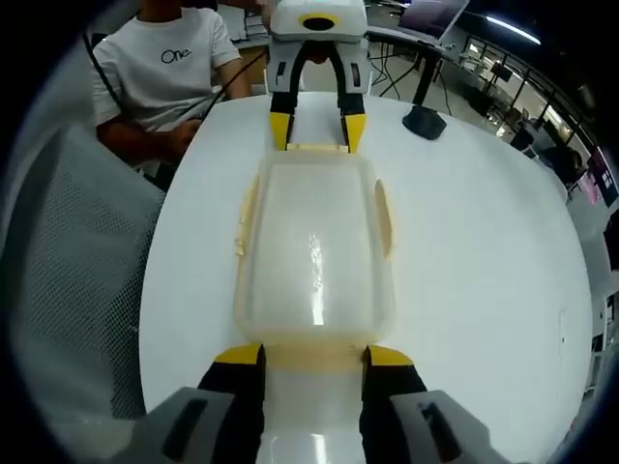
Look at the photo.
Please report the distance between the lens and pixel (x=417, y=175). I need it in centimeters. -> About 20.3 cm
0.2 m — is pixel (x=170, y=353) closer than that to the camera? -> Yep
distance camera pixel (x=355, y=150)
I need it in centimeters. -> About 19.2 cm
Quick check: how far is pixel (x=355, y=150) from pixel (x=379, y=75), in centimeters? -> About 233.6 cm
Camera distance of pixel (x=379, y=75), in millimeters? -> About 1558 mm
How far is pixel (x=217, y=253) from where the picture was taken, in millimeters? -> About 156 mm
